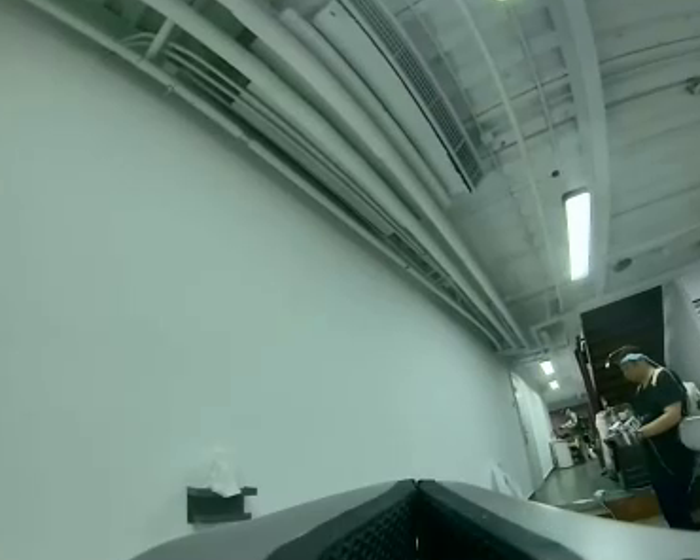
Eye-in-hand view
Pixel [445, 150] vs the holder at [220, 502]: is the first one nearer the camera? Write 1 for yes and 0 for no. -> 0
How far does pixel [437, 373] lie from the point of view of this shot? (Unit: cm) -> 214.1 cm
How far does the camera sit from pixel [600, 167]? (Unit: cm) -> 164.1 cm
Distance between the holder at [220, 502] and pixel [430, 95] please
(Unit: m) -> 2.027 m
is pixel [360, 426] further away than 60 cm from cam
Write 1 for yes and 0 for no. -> 1
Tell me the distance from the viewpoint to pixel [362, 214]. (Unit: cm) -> 208.6 cm
